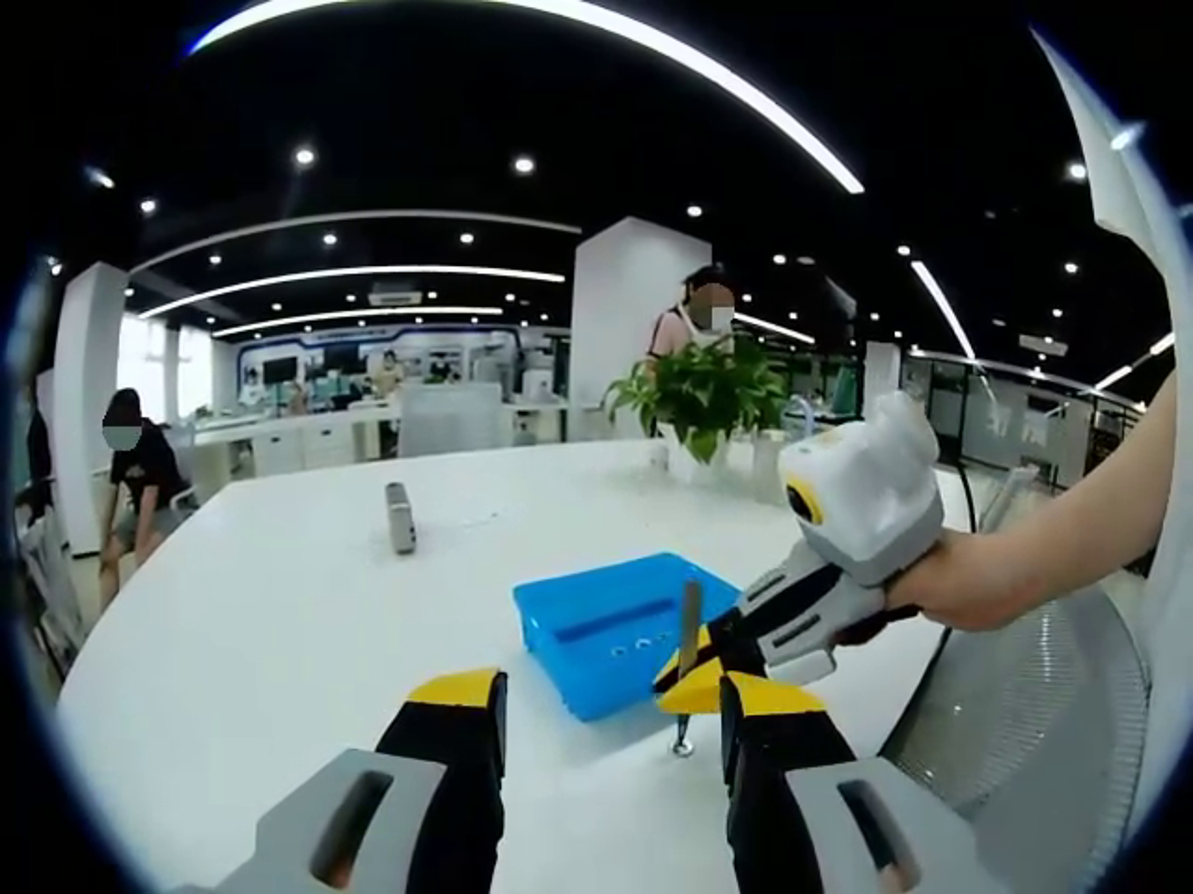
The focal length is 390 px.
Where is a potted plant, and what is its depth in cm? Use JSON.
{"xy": [711, 392], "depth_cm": 70.9}
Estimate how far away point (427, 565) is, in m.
0.435
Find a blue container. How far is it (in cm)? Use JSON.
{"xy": [603, 624], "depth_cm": 34.5}
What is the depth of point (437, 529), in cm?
54.1
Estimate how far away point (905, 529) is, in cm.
14.0
